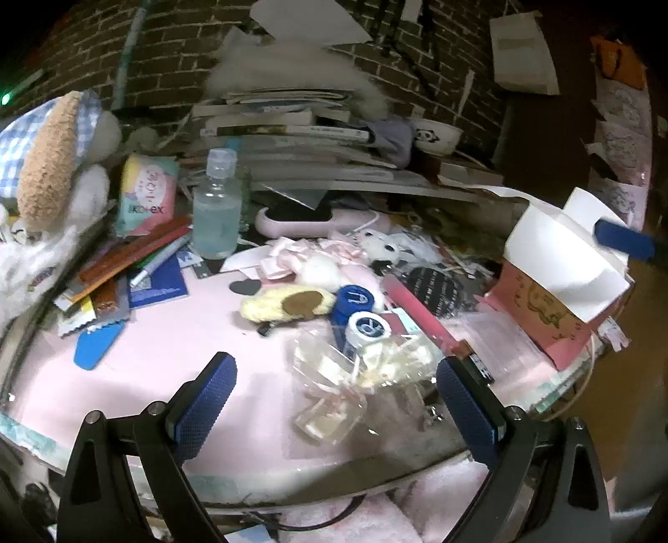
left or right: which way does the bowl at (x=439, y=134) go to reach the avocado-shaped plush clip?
left

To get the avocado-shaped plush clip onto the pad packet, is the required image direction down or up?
up

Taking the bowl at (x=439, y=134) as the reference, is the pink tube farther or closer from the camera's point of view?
closer

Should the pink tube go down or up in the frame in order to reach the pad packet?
up

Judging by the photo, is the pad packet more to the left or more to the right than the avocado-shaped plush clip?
left

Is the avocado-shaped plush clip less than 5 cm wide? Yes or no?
yes

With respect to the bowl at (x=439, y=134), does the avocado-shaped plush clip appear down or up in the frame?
down

